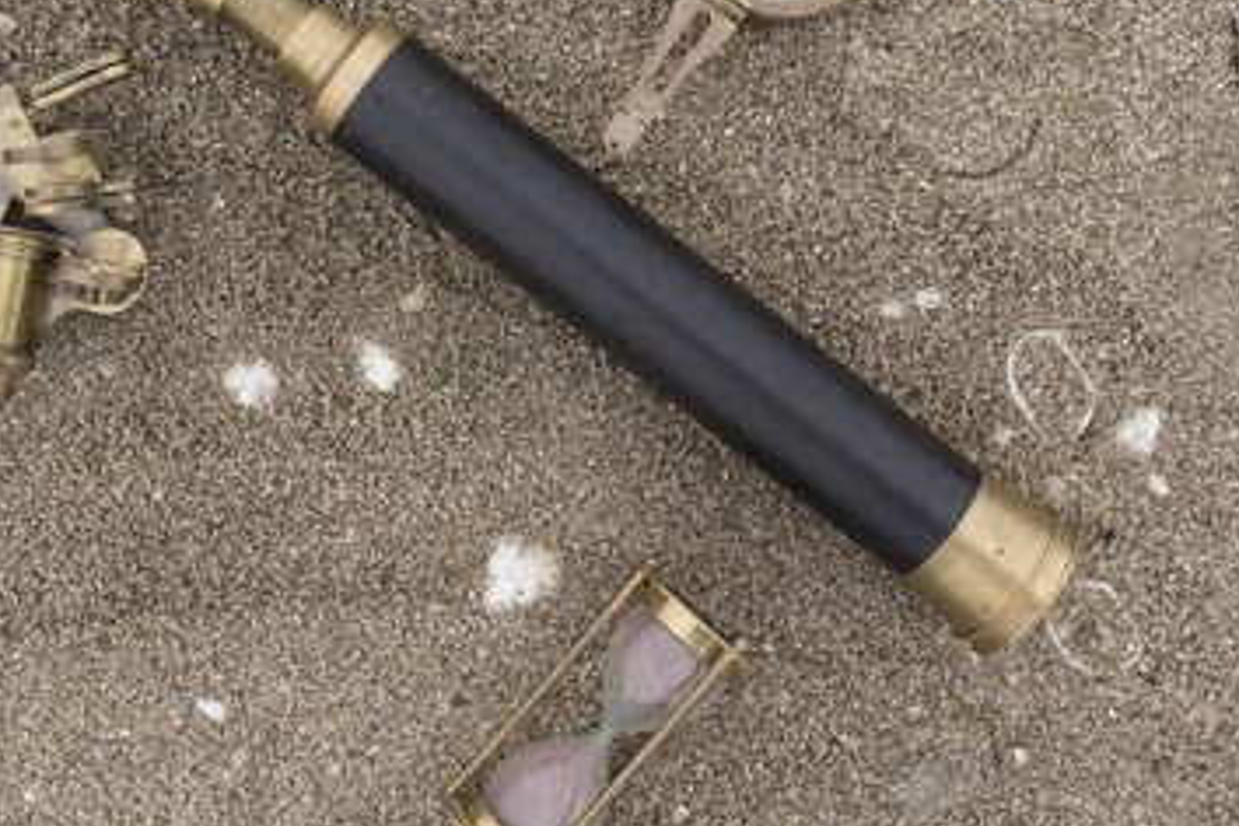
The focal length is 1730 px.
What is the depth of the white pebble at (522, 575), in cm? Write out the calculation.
Edge pixels: (485, 575), (562, 575)
Actual size: about 2.6 cm
Size in the image = 562 - 485 = 77 px
Distance = focal length * actual size / size in the image = 1730 * 2.6 / 77 = 58.4 cm
